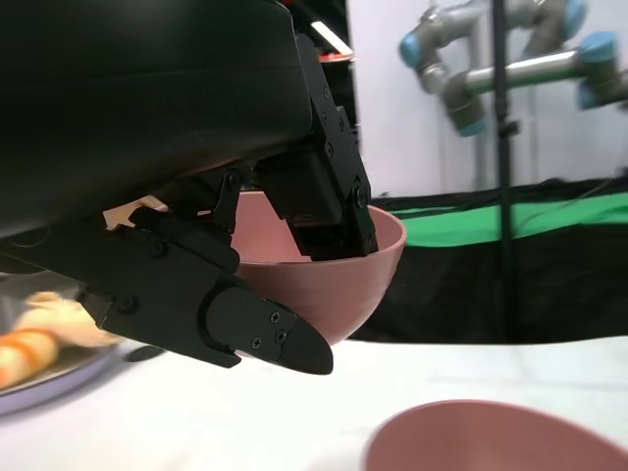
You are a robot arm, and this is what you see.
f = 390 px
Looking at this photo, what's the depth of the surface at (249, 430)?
The depth is 12.3 in.

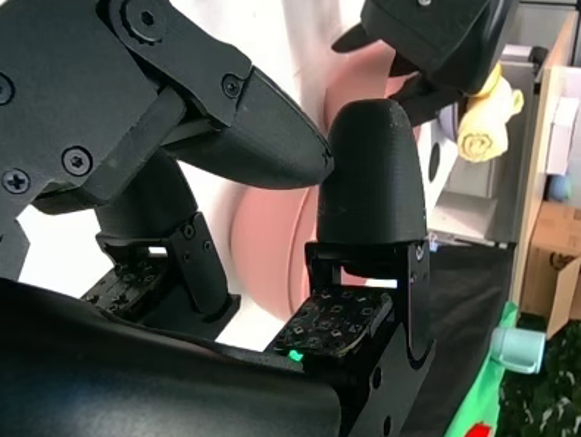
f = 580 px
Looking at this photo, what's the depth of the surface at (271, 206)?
The depth is 14.3 in.

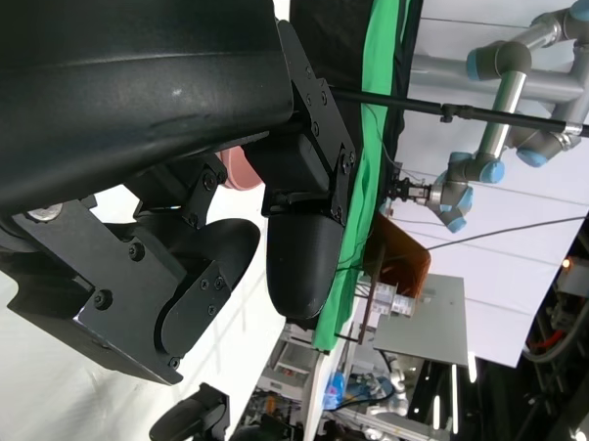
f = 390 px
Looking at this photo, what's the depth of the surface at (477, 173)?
The depth is 48.6 in.

